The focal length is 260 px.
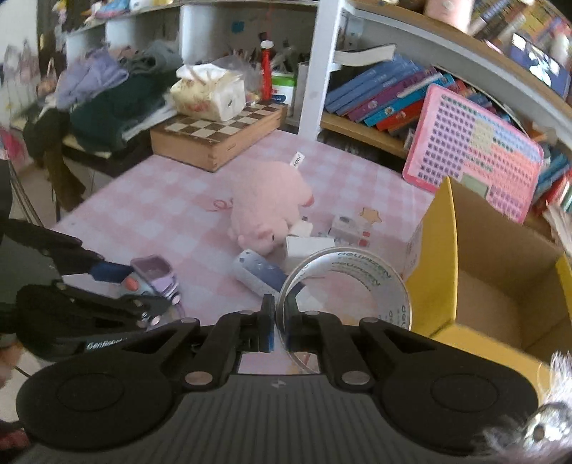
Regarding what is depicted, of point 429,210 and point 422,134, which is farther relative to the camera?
point 422,134

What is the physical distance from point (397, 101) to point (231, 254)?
1.583 feet

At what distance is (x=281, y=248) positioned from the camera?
28.8 centimetres

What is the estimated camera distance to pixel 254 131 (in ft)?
1.559

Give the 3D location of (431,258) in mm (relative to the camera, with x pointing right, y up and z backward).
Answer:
(146, -20, -220)

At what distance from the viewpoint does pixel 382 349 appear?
0.066 meters

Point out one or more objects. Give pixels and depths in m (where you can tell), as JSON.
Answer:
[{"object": "open yellow cardboard box", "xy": [501, 286], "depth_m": 0.294}, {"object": "clear tape roll", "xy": [347, 282]}]

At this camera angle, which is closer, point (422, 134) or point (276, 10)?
point (422, 134)

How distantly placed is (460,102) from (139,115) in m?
0.635

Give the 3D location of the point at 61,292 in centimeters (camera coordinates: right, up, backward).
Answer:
(-12.5, -3.2, -11.7)

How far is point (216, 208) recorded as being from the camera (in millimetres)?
351

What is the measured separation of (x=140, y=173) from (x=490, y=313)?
0.578 metres

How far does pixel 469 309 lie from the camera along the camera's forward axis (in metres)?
0.278

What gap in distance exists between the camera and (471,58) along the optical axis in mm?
368

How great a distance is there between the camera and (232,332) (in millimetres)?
81

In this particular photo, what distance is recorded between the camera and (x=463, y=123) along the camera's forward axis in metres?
0.399

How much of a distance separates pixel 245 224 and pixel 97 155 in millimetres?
379

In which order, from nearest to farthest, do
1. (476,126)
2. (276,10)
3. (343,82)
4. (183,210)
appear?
(183,210) → (476,126) → (343,82) → (276,10)
